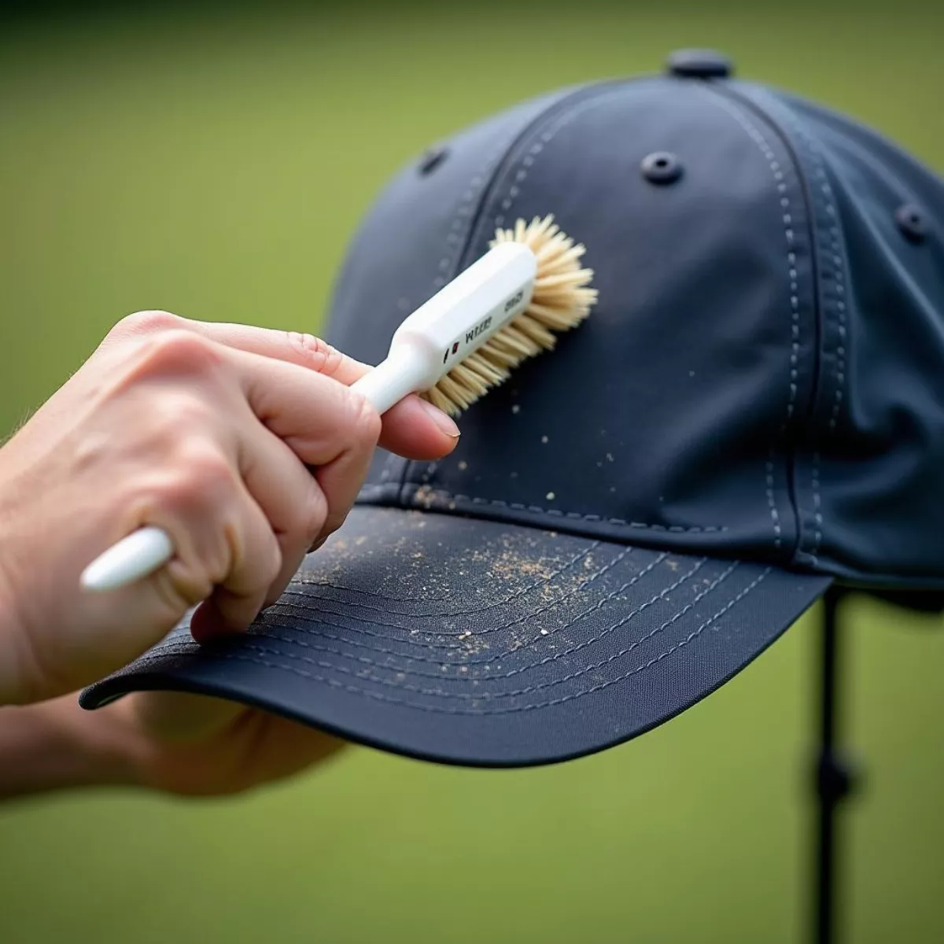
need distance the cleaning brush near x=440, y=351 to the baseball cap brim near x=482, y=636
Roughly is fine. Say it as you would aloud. Seventy-four millimetres.
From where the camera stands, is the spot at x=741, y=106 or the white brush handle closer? The white brush handle.
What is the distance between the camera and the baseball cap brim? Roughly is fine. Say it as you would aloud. Four hundred sixty-one millimetres.
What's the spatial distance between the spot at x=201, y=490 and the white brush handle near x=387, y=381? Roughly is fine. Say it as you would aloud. Seventy-two millimetres.
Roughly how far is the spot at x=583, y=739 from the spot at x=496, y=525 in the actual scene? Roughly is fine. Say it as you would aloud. Ninety millimetres.
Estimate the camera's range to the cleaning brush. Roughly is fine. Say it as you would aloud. Four hundred seventy-five millimetres.
